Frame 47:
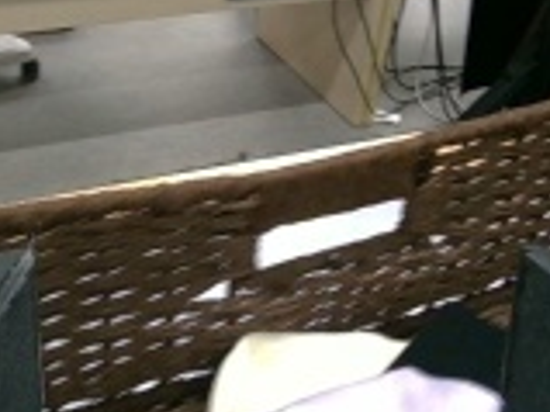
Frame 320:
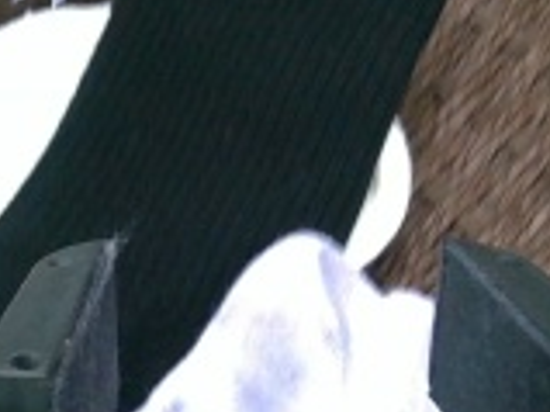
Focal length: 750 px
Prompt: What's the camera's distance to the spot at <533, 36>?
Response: ~8.1 inches

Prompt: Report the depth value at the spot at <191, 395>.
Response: ~5.0 inches

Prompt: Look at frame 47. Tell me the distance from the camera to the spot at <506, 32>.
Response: ~64.0 inches

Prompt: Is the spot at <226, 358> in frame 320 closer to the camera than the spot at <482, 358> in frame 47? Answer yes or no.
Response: yes

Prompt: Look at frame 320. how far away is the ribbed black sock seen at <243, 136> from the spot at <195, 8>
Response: ~1.3 inches

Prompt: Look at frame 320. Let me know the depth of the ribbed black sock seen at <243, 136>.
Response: ~6.4 inches

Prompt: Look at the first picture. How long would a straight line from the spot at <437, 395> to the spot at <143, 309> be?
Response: ~4.8 inches

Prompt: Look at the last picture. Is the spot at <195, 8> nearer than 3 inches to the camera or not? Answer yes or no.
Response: no

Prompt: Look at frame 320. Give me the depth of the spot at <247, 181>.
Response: ~6.3 inches

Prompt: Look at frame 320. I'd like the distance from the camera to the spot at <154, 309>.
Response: ~6.1 inches

